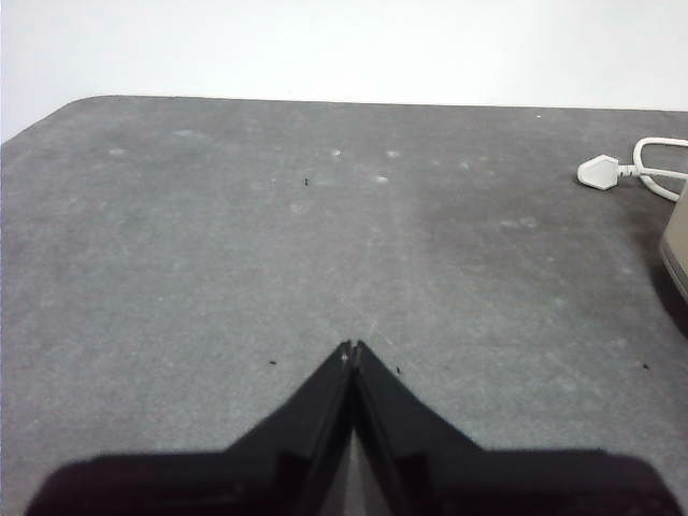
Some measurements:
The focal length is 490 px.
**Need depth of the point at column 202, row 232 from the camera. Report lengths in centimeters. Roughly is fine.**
~38 cm

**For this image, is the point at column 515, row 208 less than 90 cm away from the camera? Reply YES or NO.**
YES

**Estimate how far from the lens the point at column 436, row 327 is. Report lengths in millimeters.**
~304 mm

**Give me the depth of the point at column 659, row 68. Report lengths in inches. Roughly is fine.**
~27 in

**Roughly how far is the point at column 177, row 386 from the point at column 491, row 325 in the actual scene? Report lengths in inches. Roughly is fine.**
~7 in

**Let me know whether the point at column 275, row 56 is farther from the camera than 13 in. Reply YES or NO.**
YES

